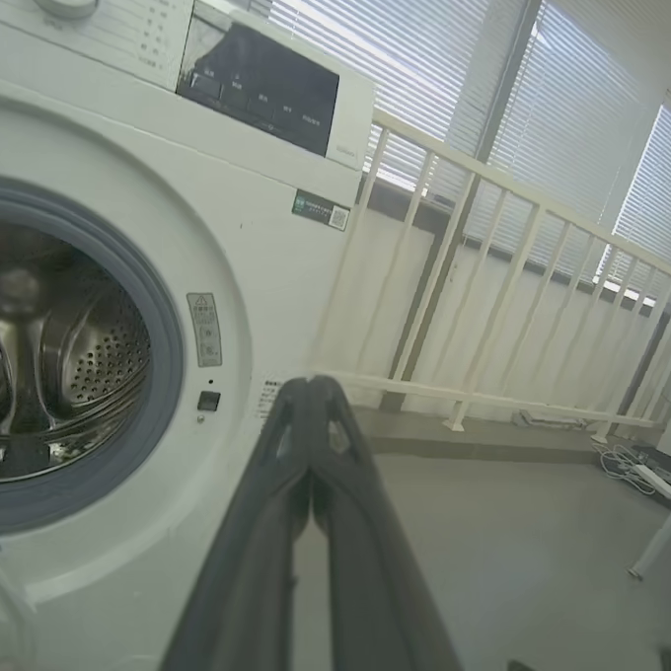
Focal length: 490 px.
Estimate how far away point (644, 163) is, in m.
2.023
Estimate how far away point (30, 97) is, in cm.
34.3
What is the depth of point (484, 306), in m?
1.859
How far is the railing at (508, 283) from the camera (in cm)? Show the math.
Real span ≈ 91.6 cm
Opposite edges: (443, 413), (551, 201)
Span in pixels = √((551 − 443)² + (413 − 201)²) = 238 px
Distance = focal length × real span / span in pixels = 490 × 91.6 / 238 = 188.6 cm
